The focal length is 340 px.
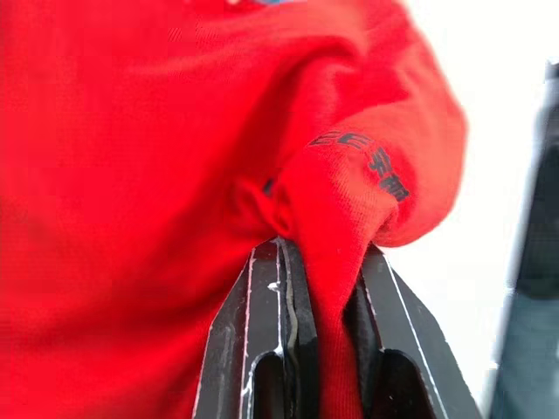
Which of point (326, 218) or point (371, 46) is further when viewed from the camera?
point (371, 46)

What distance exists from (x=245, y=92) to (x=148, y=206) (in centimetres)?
4.1

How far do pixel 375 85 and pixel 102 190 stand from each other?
8.6 centimetres

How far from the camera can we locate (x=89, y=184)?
8.6 centimetres

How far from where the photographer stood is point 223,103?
94 millimetres

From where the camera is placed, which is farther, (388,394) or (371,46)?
(371,46)

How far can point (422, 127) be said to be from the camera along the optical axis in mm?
105

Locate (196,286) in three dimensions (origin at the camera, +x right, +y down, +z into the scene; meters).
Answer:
(-0.023, 0.021, 0.093)

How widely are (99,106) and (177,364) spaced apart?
70mm

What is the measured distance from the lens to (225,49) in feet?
0.312

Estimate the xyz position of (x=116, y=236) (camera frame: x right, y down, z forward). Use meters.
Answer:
(-0.041, 0.007, 0.085)

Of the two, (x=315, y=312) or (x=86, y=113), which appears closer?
(x=315, y=312)

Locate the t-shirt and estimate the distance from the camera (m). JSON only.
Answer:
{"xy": [349, 149], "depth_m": 0.079}

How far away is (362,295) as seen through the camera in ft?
0.216

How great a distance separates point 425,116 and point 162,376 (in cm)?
10.8

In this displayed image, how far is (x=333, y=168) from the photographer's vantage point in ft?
0.242

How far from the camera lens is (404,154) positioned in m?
0.090

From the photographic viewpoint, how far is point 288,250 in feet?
0.249
